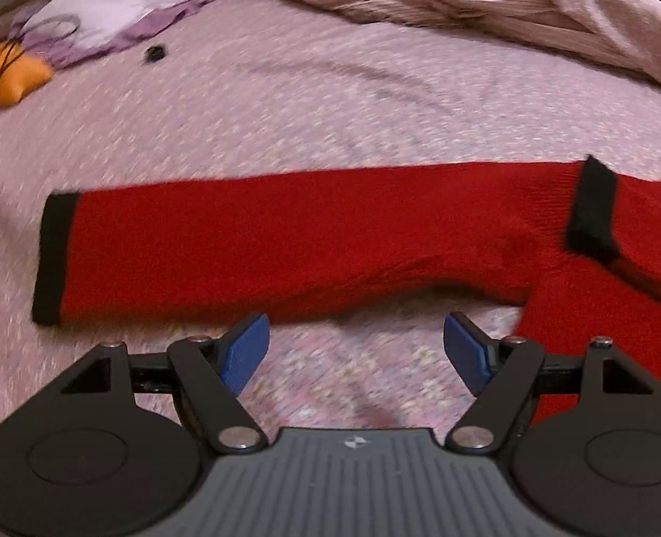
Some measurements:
From the lens, pixel (509, 113) is about 15 in away.
From the lens, the red knit sweater @ (305, 239) is about 9 in away.
From the lens, the black cuff @ (53, 260) is about 9 in away.
From the lens, the lilac pillow @ (109, 6) is about 20 in away.
